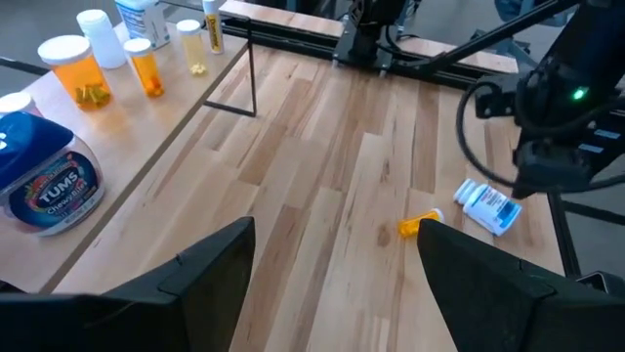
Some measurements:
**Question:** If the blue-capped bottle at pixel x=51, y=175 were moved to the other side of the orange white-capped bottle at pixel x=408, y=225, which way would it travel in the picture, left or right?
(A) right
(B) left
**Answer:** A

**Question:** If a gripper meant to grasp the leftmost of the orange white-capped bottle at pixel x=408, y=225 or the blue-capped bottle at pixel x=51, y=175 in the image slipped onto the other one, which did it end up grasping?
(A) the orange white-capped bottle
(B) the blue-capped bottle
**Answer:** A

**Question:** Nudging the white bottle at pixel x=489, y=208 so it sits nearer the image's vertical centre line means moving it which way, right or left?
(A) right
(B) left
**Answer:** B

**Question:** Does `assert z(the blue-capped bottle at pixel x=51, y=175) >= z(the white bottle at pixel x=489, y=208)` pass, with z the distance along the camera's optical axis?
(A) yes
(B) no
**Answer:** B

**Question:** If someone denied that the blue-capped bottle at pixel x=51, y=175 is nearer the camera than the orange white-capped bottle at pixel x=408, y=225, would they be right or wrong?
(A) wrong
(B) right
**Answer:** A

